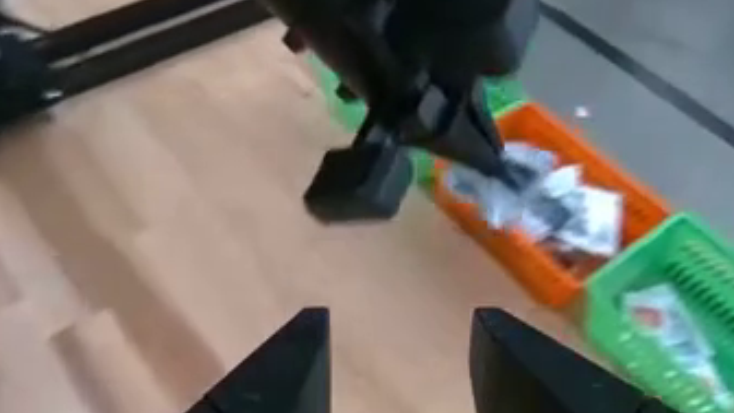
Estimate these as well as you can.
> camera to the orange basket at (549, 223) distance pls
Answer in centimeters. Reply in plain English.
Along the camera's viewing axis, the orange basket at (549, 223) is 51.0 cm out.
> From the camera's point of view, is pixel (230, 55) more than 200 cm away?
no
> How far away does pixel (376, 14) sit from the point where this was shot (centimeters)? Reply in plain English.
In this image, the depth of pixel (376, 14) is roughly 33.3 cm.
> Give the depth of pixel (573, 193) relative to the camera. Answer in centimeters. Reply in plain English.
Pixel (573, 193) is at a depth of 51.9 cm.
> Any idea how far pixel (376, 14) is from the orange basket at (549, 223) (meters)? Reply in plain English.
Measured in 3D, the distance from pixel (376, 14) to the orange basket at (549, 223) is 0.240 m.
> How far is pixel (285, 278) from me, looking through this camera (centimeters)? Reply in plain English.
The distance between the lens and pixel (285, 278) is 52.5 cm.
